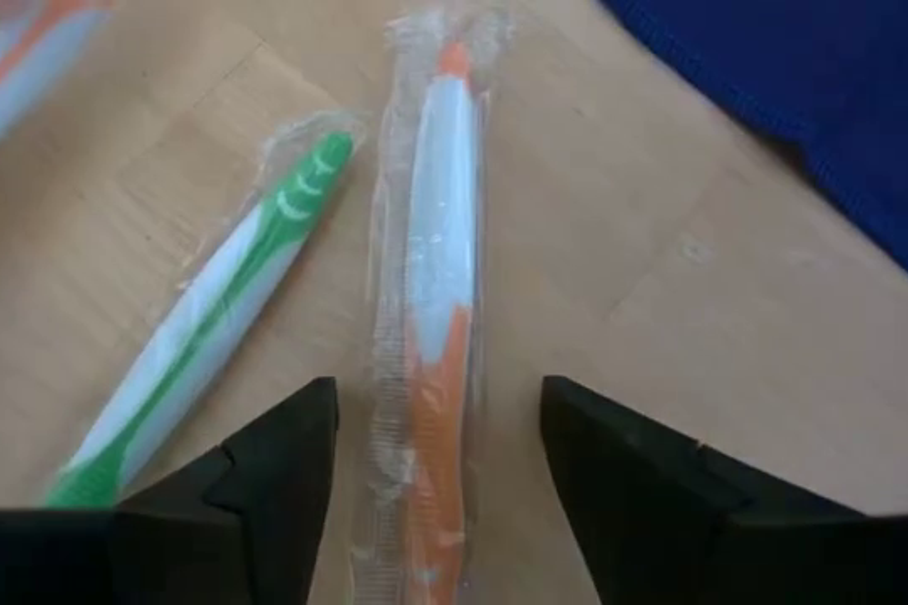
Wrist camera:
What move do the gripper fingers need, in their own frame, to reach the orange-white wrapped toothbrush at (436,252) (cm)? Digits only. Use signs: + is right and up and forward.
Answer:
(0.0, 2.8, 0.7)
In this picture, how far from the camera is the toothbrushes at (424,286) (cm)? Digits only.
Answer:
10.6
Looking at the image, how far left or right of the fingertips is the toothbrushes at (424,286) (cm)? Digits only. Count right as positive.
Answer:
-0.3
